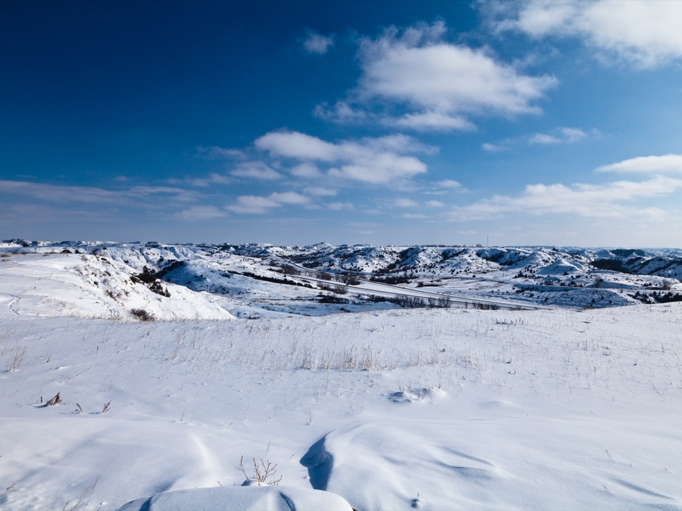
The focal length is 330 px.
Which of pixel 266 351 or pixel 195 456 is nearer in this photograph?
pixel 195 456

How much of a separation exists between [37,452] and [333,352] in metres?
7.17

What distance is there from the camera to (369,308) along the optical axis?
128ft

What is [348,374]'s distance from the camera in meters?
7.70

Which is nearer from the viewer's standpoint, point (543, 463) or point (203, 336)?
point (543, 463)

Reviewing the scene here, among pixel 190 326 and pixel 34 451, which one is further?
pixel 190 326

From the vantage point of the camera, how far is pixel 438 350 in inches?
405

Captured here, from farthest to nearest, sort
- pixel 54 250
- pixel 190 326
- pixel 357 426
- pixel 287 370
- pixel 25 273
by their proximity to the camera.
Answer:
pixel 54 250, pixel 25 273, pixel 190 326, pixel 287 370, pixel 357 426

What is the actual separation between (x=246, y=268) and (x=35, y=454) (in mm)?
76530

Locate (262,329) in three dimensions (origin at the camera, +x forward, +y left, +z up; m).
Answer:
(12.41, 2.92, -2.80)

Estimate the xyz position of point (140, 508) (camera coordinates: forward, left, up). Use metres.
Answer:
(2.41, 1.45, -1.84)

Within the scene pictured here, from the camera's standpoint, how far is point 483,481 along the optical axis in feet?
10.7

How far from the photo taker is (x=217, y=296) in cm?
3848

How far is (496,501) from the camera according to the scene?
2.96m

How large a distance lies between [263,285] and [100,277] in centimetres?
2926

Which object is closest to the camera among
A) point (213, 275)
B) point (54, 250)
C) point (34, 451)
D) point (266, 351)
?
point (34, 451)

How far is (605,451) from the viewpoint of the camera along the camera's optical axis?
4012mm

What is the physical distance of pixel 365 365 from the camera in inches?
331

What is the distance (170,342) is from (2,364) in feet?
11.9

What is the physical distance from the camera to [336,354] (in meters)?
9.56

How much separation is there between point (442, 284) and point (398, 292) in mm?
17234

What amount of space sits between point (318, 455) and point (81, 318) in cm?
1254

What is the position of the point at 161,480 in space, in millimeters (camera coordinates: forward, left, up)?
(2979, 1607, -2024)
